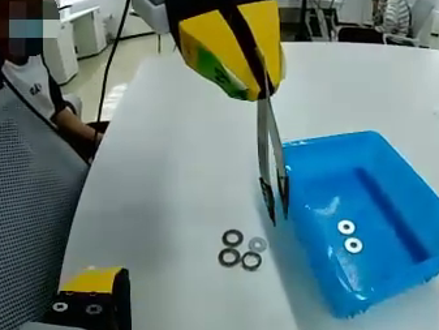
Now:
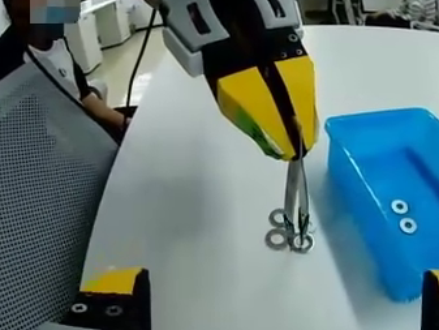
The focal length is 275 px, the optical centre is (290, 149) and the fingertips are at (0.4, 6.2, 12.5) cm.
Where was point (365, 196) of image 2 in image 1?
[312, 218]
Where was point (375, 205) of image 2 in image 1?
[322, 226]
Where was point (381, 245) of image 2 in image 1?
[324, 266]
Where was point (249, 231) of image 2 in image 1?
[204, 250]
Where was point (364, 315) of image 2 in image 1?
out of view
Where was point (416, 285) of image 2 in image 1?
[350, 304]
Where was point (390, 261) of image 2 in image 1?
[332, 281]
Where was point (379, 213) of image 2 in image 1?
[325, 234]
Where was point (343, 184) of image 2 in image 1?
[291, 207]
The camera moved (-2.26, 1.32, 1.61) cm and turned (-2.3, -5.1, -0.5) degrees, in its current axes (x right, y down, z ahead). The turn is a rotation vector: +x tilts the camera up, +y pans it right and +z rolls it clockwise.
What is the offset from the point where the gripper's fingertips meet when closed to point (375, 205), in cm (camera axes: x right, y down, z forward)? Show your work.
Same point in image 1: (322, 226)
Lens distortion: too large to triangulate
Depth ≈ 17.7 cm
Right of the camera ≈ 5.8 cm
Down from the camera ≈ 3.7 cm
Offset = (right, down, depth) - fingertips = (5.8, 3.7, 17.7) - (0.4, 6.2, 12.5) = (5.4, -2.5, 5.2) cm
Is that point where the fingertips would close? no
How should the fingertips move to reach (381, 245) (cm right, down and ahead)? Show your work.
Same point in image 1: (324, 266)
Lens distortion: too large to triangulate
Depth ≈ 17.4 cm
Right of the camera ≈ 6.2 cm
Down from the camera ≈ 6.6 cm
Offset = (right, down, depth) - fingertips = (6.2, 6.6, 17.4) - (0.4, 6.2, 12.5) = (5.8, 0.4, 4.9) cm
Is that point where the fingertips would close? no
